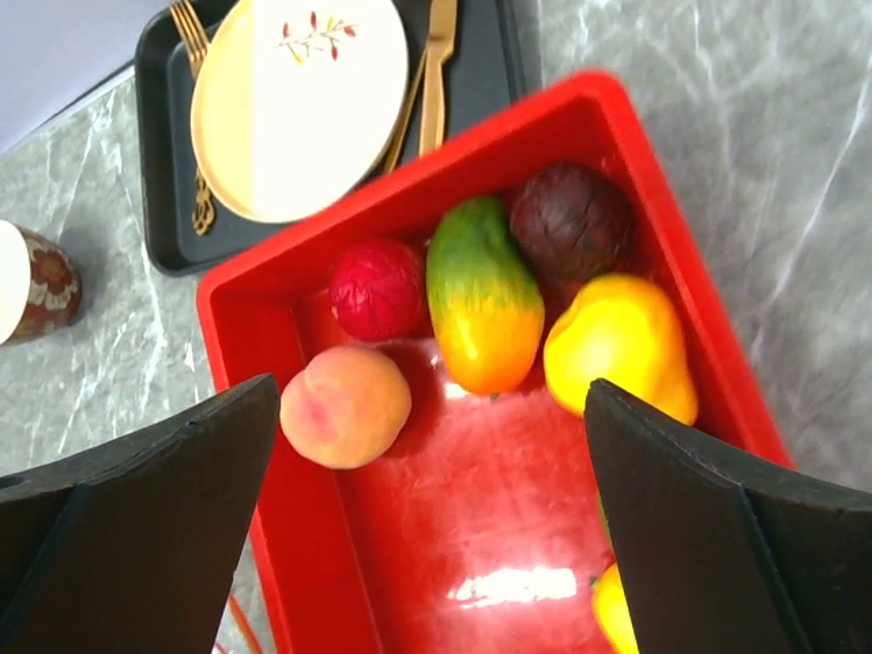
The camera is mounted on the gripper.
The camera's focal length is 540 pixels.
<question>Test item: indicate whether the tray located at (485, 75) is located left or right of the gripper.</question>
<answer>right</answer>
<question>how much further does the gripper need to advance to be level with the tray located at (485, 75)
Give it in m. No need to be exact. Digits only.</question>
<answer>0.29</answer>
